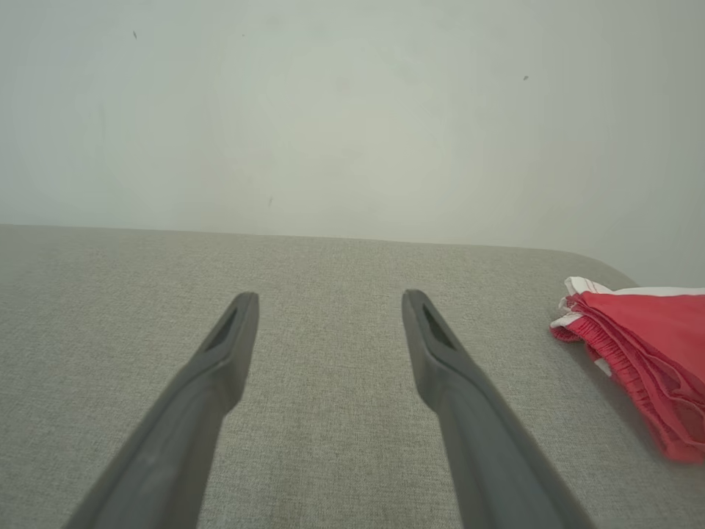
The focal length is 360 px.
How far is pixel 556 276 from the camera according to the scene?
0.397m

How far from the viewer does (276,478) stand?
0.591 ft

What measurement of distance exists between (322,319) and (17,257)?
0.353 metres

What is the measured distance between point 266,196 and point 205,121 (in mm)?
143

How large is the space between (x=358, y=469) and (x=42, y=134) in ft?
2.405

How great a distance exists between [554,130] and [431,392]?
579 mm

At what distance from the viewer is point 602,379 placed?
25.0cm

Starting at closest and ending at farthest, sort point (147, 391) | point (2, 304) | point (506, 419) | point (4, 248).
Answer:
point (506, 419) < point (147, 391) < point (2, 304) < point (4, 248)

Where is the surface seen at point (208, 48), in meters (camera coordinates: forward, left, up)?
(0.524, 0.206, 0.307)

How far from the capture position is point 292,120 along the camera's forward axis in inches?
21.96

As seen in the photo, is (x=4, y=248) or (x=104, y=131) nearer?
(x=4, y=248)

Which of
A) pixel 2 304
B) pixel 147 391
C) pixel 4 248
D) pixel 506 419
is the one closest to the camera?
pixel 506 419

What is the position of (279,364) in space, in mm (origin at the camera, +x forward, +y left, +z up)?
(248, 52, -70)

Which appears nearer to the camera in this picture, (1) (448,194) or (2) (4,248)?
(2) (4,248)

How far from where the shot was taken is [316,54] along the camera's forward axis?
520mm

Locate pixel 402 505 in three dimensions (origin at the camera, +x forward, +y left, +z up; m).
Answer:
(0.173, -0.026, -0.122)

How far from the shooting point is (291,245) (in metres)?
0.435

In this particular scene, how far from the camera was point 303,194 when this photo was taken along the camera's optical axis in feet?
1.976

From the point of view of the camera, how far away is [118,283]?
32.6cm

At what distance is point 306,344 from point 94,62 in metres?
0.577

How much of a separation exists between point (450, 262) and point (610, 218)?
36.2cm

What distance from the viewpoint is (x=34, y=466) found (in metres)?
0.176

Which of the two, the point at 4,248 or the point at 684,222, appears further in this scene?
the point at 684,222
